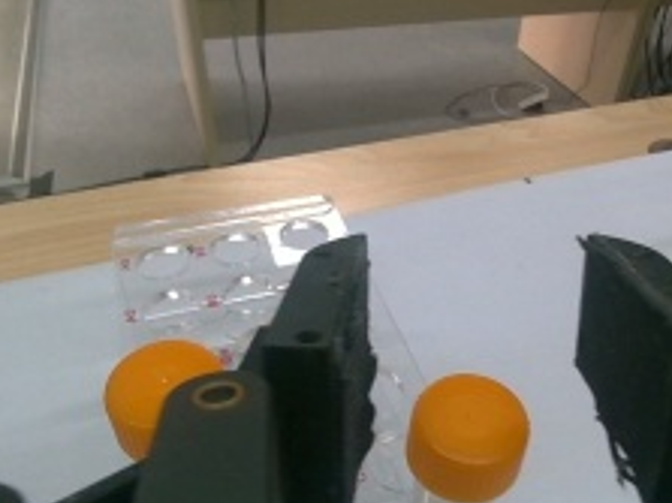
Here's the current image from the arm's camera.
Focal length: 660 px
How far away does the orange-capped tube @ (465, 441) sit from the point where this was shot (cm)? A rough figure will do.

about 11cm

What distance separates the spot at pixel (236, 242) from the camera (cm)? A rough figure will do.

about 23cm

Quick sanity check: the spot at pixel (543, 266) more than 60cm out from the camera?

no

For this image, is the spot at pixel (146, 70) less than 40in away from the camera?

no

